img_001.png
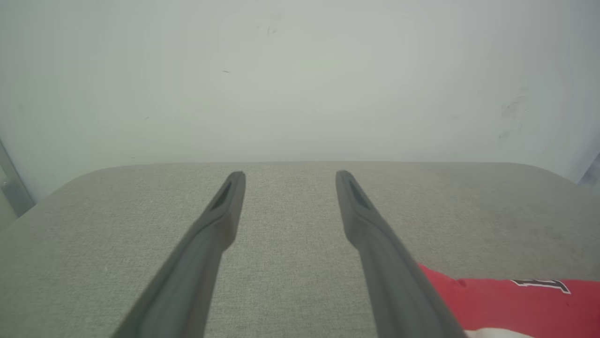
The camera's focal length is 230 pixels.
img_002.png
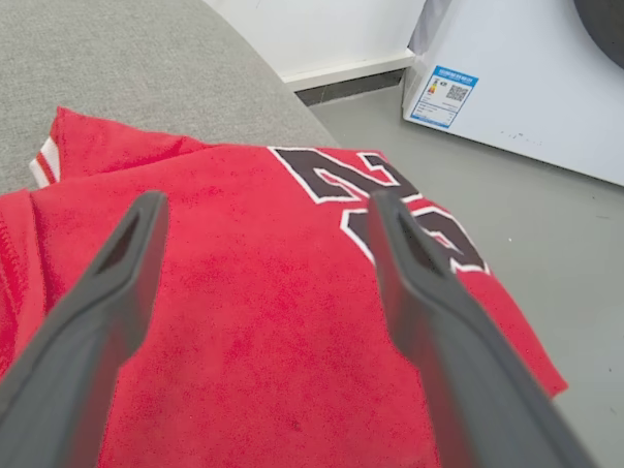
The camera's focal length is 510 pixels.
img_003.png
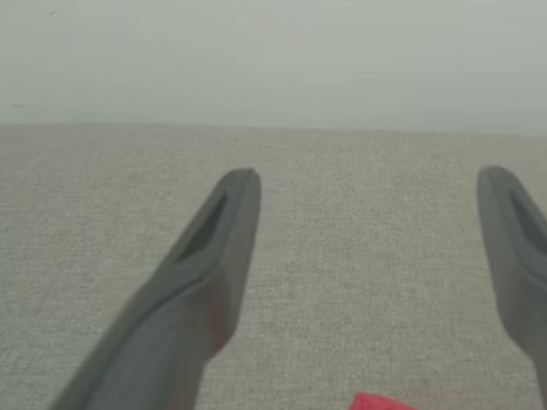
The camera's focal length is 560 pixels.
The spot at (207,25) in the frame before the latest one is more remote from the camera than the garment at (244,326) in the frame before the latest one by 19.4 cm.
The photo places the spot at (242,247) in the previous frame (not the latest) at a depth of 18.4 cm.
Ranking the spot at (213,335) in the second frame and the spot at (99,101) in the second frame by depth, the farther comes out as the spot at (99,101) in the second frame.
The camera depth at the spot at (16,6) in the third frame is 61.8 cm.
